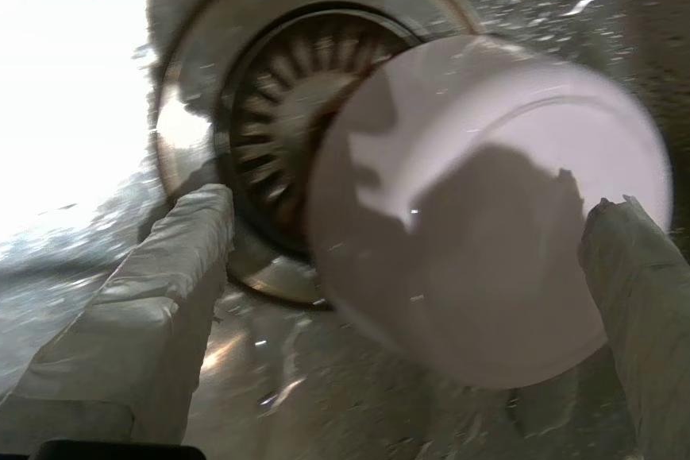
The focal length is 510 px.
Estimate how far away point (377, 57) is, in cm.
17.2
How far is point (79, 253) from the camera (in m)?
0.15
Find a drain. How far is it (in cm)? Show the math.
Location: (279, 141)
Endpoints: (242, 212), (349, 8)
Size in the image = sqrt((349 - 242)**2 + (212 - 8)**2) = 230 px
Physical size ~ 7.4 cm
Depth = focal length * physical size / size in the image = 510 * 7.4 / 230 = 16.4 cm
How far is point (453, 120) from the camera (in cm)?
13.4
